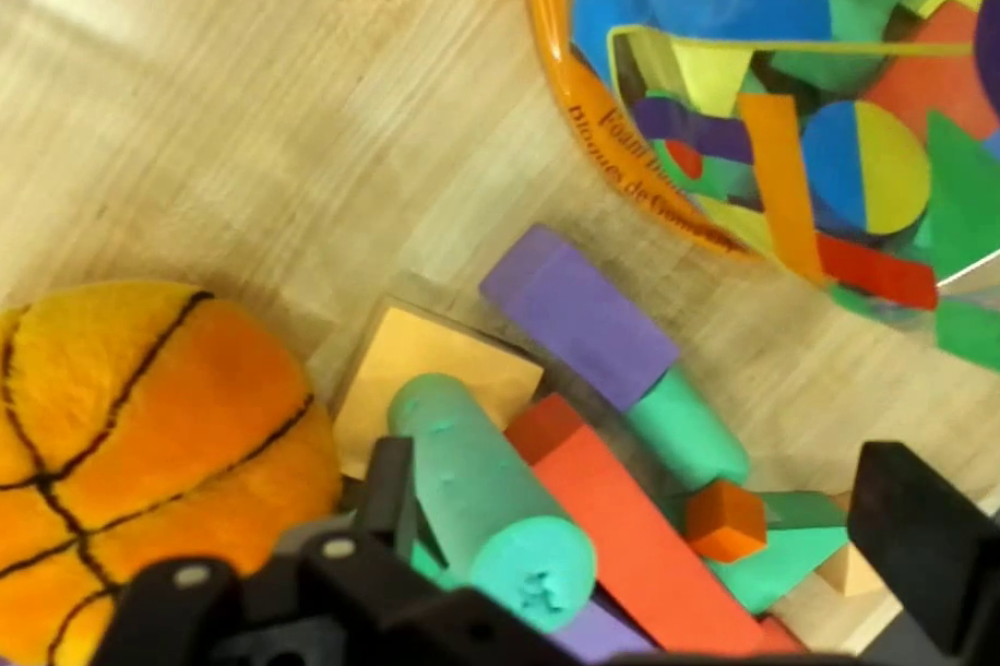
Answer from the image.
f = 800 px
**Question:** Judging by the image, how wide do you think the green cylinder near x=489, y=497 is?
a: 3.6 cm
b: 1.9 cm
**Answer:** a

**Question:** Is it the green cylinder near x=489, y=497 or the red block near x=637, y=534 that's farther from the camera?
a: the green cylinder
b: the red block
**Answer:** b

